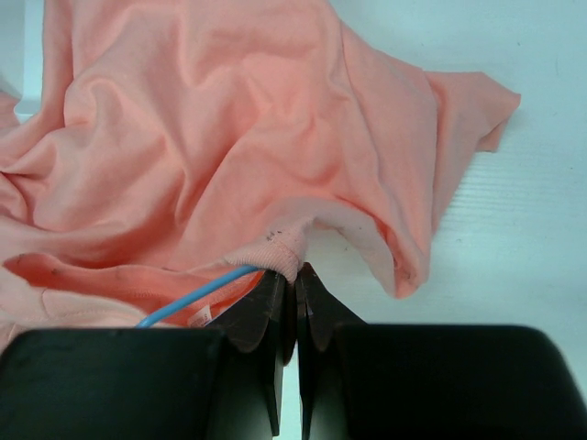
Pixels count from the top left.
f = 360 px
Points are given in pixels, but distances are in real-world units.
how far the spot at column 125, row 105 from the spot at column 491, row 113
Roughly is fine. 23 cm
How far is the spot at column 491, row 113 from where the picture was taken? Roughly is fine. 22 cm
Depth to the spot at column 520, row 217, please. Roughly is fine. 24 cm
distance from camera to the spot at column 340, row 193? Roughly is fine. 22 cm
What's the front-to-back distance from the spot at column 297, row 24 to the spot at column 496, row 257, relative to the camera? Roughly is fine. 3 cm
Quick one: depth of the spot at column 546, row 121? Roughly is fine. 23 cm
